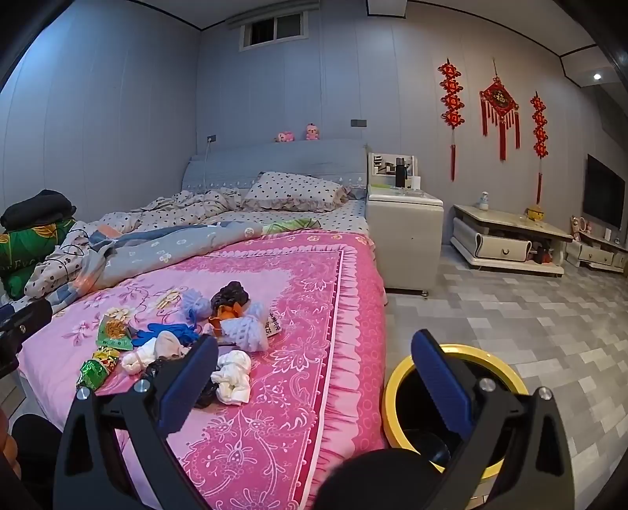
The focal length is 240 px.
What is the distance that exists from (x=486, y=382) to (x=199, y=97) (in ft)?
11.215

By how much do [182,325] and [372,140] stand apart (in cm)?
235.7

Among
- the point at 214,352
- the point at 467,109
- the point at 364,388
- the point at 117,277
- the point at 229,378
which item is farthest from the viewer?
the point at 467,109

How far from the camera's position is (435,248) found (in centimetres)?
128.8

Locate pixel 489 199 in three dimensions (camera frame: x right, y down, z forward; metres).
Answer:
(1.904, -0.739, 2.035)

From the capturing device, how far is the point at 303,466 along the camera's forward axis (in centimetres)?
16.8

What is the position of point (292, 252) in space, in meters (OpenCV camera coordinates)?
(-0.067, -0.048, 0.760)

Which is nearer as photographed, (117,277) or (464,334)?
(117,277)

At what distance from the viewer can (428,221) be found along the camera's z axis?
124.3cm

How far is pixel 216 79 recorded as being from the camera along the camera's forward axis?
6.903ft

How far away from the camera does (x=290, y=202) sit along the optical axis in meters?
1.758

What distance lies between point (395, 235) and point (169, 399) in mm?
1376

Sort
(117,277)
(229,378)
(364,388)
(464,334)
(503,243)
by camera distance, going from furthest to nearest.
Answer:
(503,243) > (464,334) > (117,277) > (364,388) > (229,378)

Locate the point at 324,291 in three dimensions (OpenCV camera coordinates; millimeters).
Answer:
(24, 52, 520)

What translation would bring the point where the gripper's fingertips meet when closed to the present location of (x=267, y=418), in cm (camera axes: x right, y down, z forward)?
(-5.3, 13.1, 9.8)

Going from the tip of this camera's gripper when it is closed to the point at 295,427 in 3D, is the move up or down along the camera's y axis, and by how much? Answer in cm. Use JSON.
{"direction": "down", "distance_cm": 13.3}

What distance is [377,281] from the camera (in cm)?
59.5

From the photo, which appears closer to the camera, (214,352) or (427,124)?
(214,352)

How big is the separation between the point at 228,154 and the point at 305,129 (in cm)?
87.1

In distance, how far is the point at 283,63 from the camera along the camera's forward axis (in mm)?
1922

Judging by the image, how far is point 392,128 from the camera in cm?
202.4

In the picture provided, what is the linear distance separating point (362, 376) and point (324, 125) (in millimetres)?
2447

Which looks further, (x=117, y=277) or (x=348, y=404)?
(x=117, y=277)

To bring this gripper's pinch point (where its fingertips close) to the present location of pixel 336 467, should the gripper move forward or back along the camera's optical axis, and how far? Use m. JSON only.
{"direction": "forward", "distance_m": 0.048}

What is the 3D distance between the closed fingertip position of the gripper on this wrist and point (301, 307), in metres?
0.337

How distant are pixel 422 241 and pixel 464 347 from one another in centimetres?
102.2

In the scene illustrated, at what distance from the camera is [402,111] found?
1.924 meters
